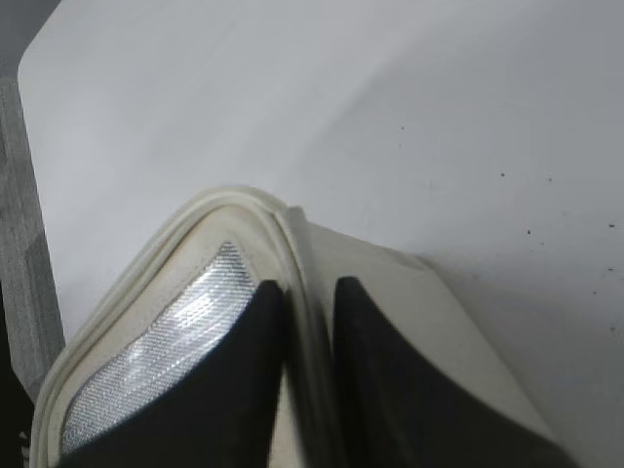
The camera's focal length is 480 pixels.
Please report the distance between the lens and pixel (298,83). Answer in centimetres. About 33.0 centimetres
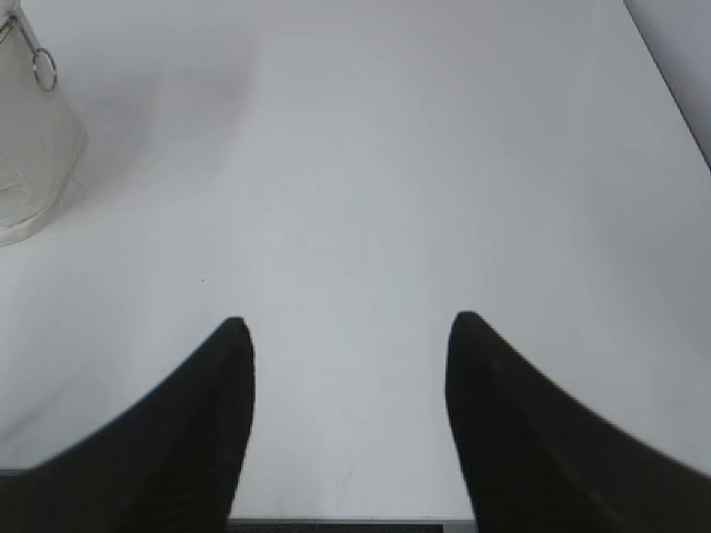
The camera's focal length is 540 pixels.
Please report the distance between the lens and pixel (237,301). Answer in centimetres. About 39.3 centimetres
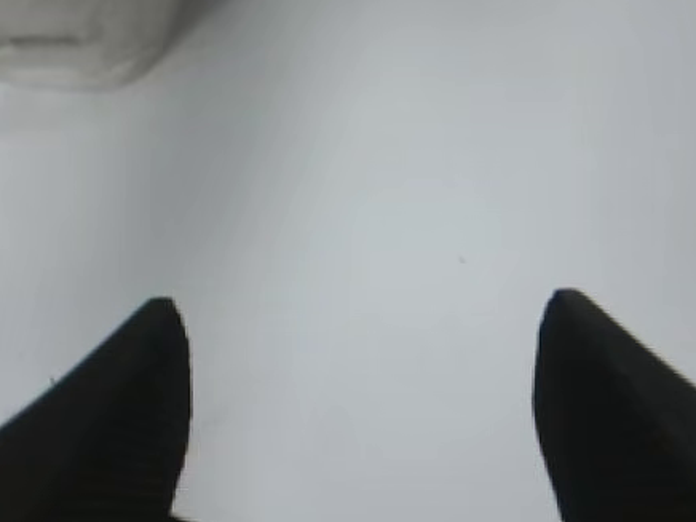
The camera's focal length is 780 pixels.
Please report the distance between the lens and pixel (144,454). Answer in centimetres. About 10.3 centimetres
